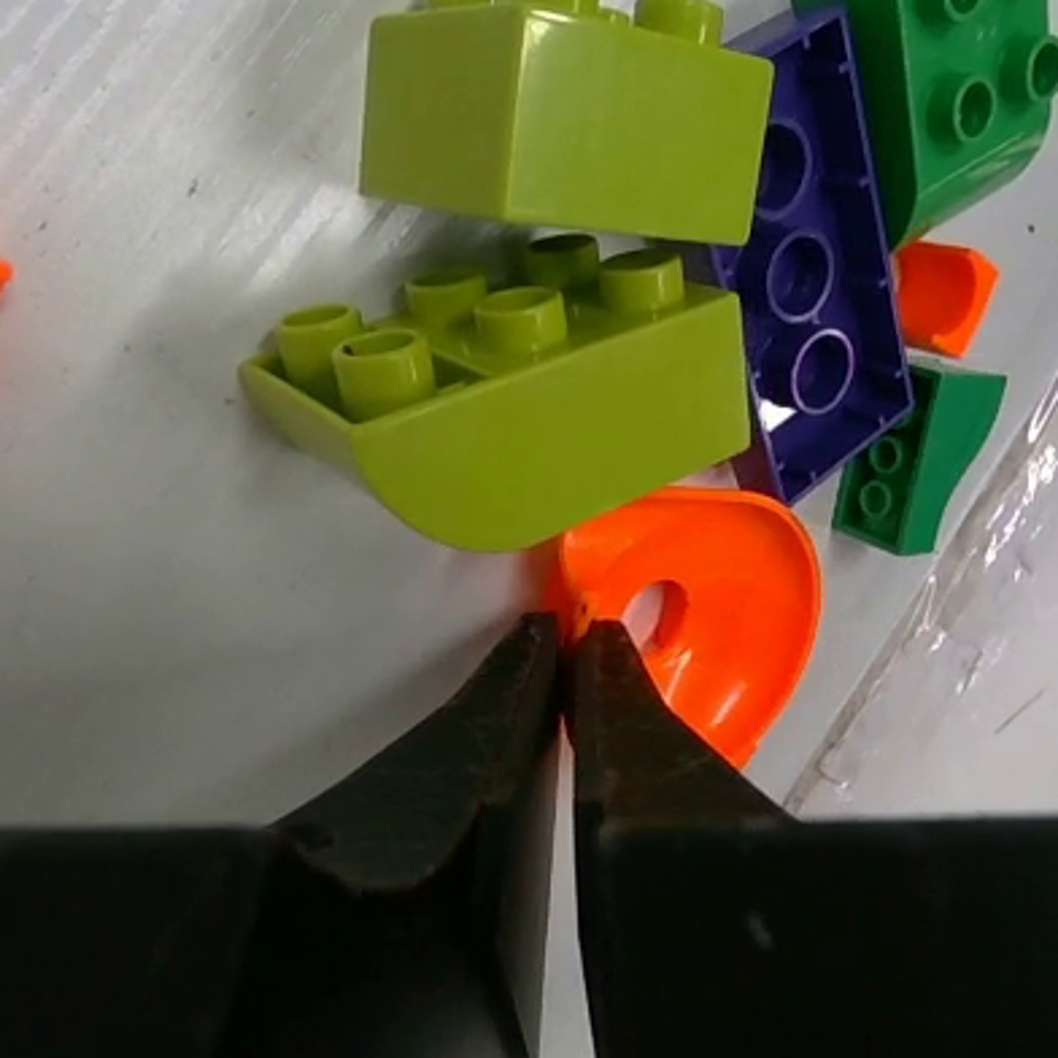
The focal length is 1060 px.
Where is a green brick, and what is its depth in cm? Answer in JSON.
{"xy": [530, 103], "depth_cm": 9.5}
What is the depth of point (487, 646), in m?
0.151
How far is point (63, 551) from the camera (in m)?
0.113
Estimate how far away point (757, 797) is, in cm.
8.2
